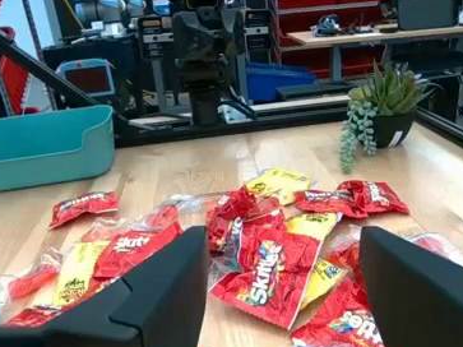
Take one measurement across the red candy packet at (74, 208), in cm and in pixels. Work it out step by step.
Physical size: about 7.7 cm
Edges: (52, 215), (116, 197)
Size in pixels = sqrt((116 - 52)^2 + (215 - 197)^2) = 66 px
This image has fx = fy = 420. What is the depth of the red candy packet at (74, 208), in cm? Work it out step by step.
Distance = focal length * physical size / size in pixels = 420 * 7.7 / 66 = 49.0 cm
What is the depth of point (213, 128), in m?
0.742
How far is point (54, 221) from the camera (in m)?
0.490
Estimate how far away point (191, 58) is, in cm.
54.0
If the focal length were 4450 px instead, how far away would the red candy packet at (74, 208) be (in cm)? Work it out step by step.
Distance = focal length * physical size / size in pixels = 4450 * 7.7 / 66 = 519.2 cm
